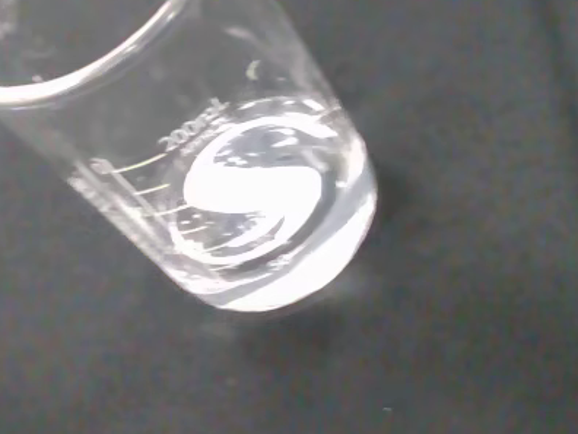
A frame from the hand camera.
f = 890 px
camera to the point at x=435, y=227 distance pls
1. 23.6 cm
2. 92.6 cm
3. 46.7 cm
1
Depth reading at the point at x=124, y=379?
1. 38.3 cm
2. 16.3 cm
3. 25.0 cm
3
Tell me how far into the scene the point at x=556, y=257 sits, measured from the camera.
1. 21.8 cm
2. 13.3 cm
1
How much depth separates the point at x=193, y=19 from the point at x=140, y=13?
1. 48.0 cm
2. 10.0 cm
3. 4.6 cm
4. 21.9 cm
3
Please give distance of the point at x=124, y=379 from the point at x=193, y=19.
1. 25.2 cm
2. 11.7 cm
2
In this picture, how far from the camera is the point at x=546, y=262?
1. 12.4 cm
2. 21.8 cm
2
